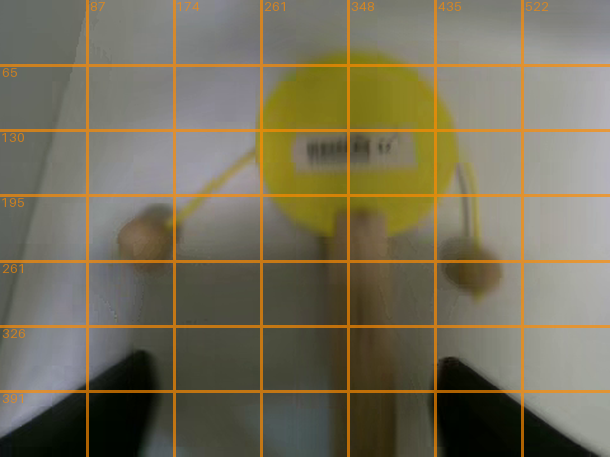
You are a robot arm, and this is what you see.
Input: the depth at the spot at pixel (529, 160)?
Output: 12.9 centimeters
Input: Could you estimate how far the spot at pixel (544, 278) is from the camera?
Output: 12.3 centimeters
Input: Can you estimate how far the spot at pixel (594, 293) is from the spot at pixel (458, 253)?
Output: 4.3 centimeters
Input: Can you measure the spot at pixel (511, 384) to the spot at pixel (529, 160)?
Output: 6.6 centimeters
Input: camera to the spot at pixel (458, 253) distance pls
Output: 12.2 centimeters
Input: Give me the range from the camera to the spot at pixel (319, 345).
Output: 11.4 centimeters
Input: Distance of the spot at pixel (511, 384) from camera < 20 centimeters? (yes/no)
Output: Yes
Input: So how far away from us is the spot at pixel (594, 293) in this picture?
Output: 12.4 centimeters
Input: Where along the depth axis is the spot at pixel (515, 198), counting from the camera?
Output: 12.6 centimeters
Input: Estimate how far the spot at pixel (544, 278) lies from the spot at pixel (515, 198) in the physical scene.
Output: 2.5 centimeters
